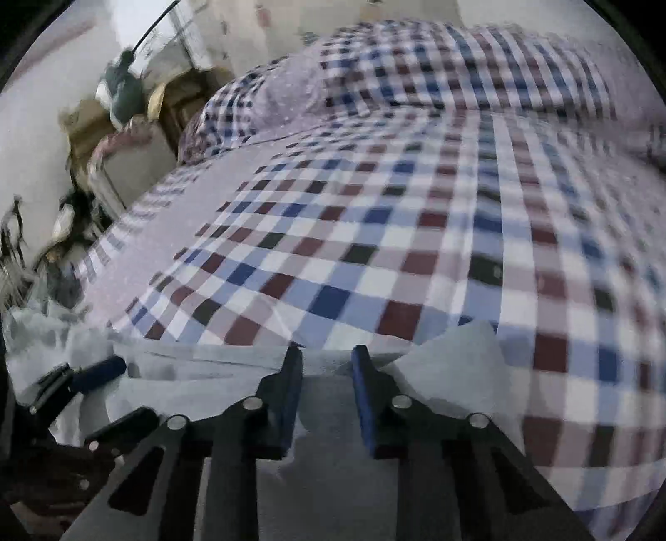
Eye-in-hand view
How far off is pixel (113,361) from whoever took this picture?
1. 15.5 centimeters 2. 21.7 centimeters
1.
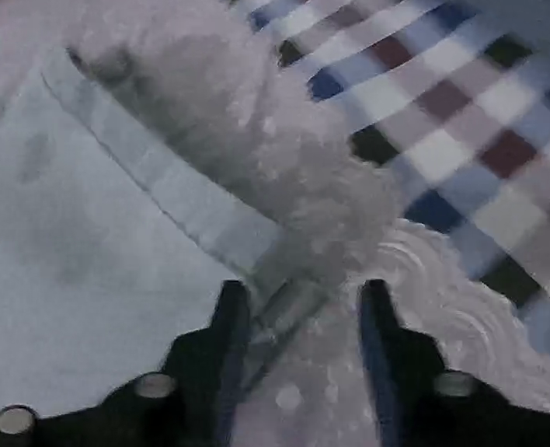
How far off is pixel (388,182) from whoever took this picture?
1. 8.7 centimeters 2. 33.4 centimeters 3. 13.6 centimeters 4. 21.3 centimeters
4.
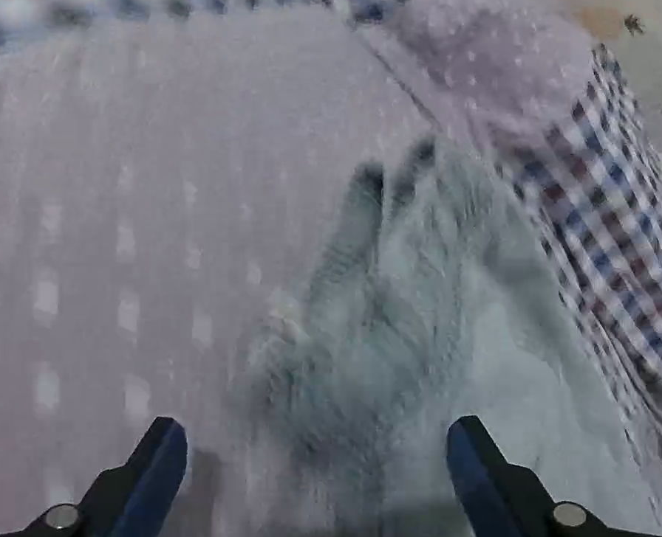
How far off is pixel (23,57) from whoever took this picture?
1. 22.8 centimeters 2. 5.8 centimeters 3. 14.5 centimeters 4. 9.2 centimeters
3.
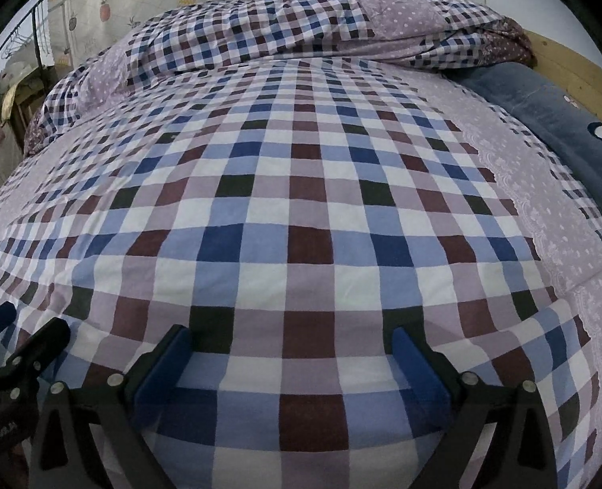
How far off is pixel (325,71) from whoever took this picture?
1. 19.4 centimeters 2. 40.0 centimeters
2.
